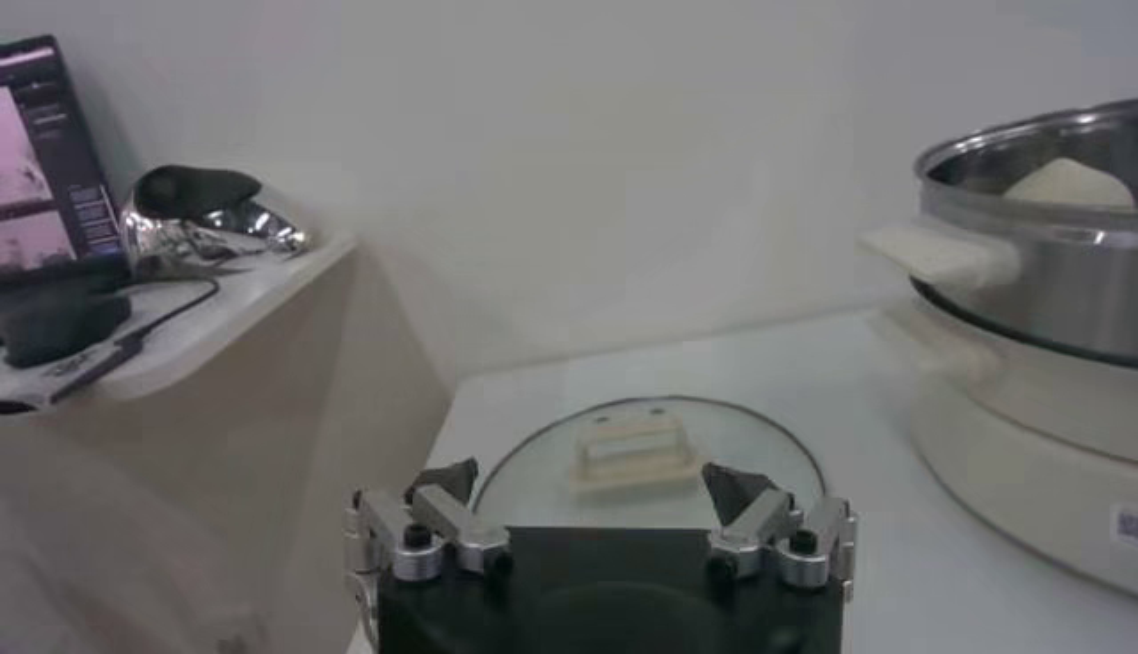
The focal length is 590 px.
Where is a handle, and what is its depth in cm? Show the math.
Location: (962, 260)
Edge pixels: (868, 233), (1015, 276)
Span in the image = √((1015 - 868)² + (276 - 233)²) = 153 px
Actual span ≈ 8.2 cm
Depth = focal length · actual span / span in the image = 590 · 8.2 / 153 = 31.6 cm
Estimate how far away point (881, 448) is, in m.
0.463
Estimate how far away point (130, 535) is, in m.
0.868
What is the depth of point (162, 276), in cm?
60.4
